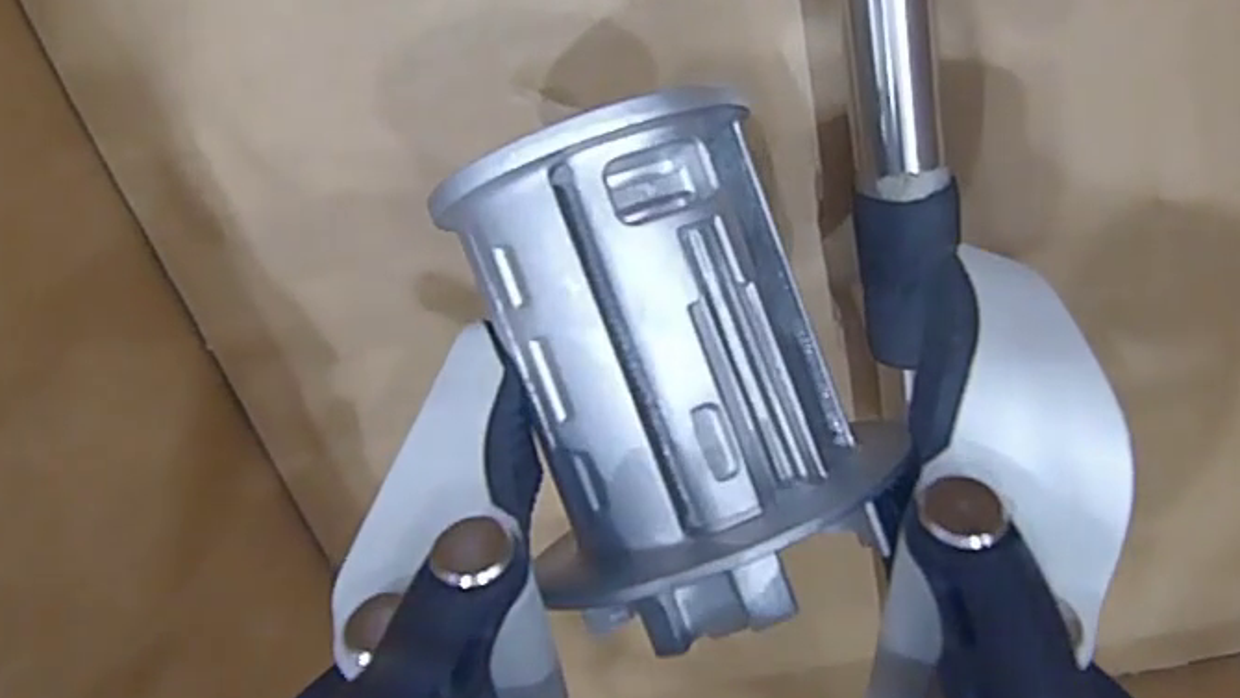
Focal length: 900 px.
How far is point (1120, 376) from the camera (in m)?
0.18
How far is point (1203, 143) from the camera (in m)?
0.16
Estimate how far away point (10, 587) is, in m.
0.13
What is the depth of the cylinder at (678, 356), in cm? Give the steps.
True span ~ 6.4 cm
Edge pixels: (601, 108), (762, 624)
Apparent span = sqrt((762 - 601)**2 + (624 - 108)**2) = 541 px
Depth = focal length * true span / apparent span = 900 * 6.4 / 541 = 10.6 cm
